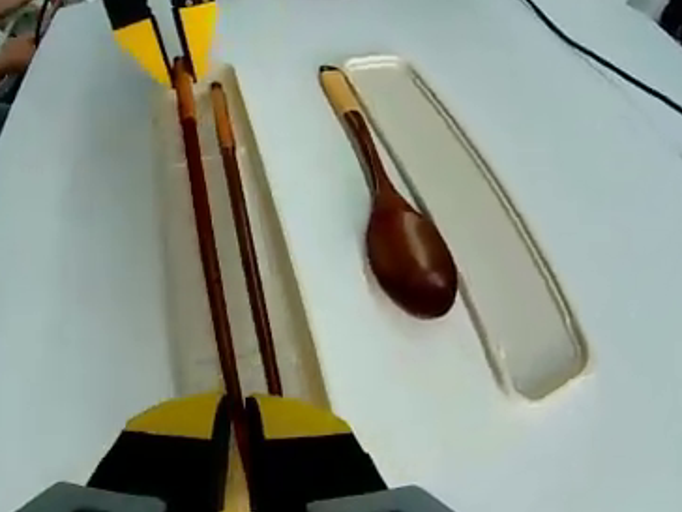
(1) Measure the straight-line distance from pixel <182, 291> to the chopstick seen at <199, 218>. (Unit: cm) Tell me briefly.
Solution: Best guess: 3.6 centimeters.
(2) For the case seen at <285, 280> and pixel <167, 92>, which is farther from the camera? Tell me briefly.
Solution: Pixel <167, 92> is the more distant one.
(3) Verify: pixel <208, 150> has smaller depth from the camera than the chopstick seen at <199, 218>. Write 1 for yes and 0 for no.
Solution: 0
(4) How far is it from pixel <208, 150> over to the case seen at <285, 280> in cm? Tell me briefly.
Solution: Somewhere around 8.9 centimeters.
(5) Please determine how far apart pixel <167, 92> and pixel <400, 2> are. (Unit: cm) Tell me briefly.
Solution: 25.4 centimeters
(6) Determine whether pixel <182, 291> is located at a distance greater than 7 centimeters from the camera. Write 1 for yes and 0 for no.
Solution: 1
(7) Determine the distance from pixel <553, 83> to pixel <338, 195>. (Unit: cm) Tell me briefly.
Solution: Approximately 25.0 centimeters.
